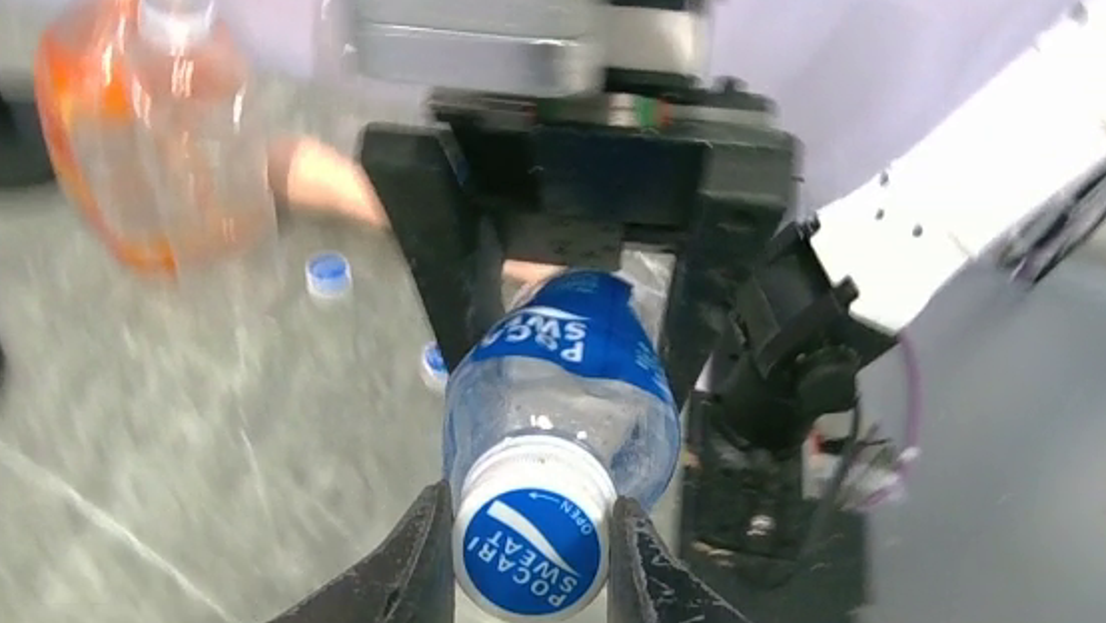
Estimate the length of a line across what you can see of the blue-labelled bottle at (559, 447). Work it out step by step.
Actual span: about 5.5 cm
Opposite edges: (444, 447), (679, 447)
Span in the image = 679 - 444 = 235 px
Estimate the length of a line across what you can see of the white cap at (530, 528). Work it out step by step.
Actual span: about 2.6 cm
Opposite edges: (456, 520), (607, 537)
Span in the image = sqrt((607 - 456)^2 + (537 - 520)^2) = 152 px
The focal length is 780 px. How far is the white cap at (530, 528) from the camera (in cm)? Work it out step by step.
Distance from the camera = focal length * actual span / span in the image = 780 * 2.6 / 152 = 13.3 cm
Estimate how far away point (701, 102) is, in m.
0.179
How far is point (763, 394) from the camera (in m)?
0.471
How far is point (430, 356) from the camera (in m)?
0.509
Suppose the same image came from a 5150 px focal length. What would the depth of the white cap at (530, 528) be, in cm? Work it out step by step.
Distance from the camera = focal length * actual span / span in the image = 5150 * 2.6 / 152 = 88.1 cm
